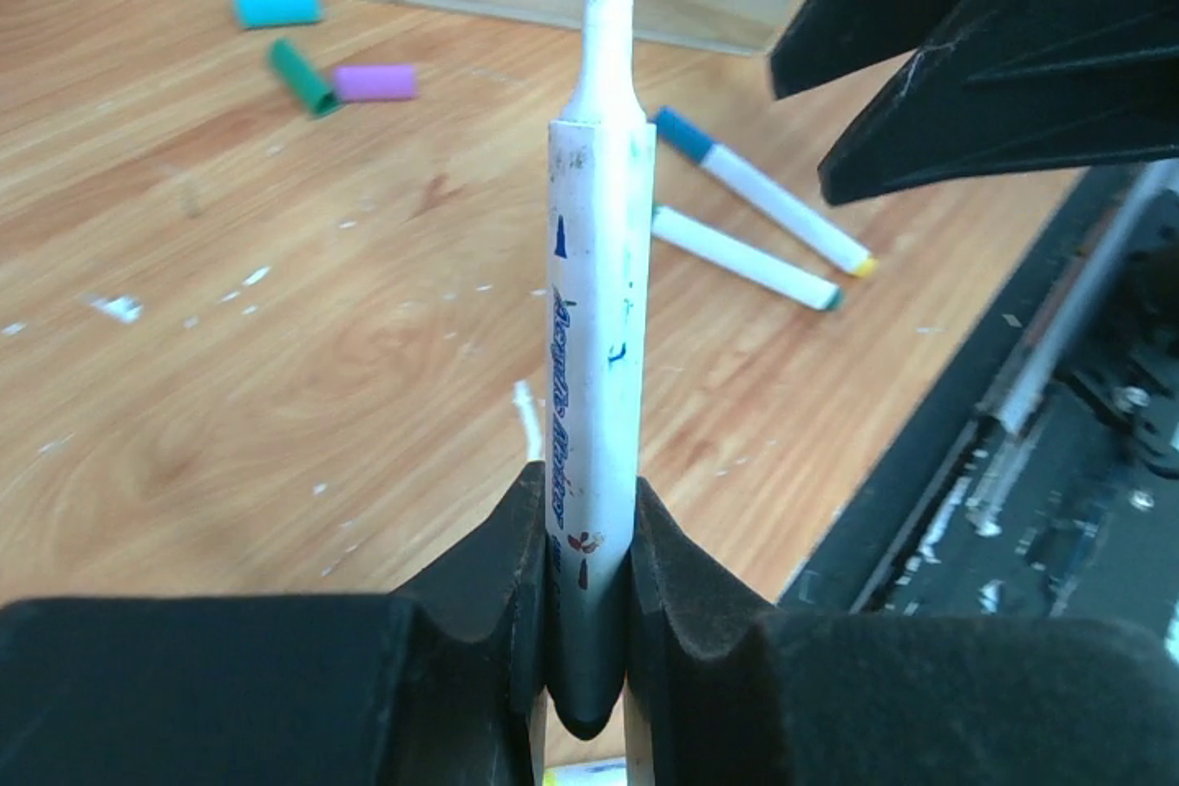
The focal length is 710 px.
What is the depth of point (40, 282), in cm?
21.9
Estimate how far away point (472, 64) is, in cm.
30.6
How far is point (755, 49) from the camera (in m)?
0.364
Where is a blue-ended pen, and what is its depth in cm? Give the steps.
Position in the image: (713, 156)
Endpoints: (657, 116), (870, 271)
Apparent size = sqrt((870 - 657)^2 + (271 - 116)^2) = 263 px
Actual size: about 12.1 cm
Distance = focal length * actual size / apparent size = 710 * 12.1 / 263 = 32.7 cm
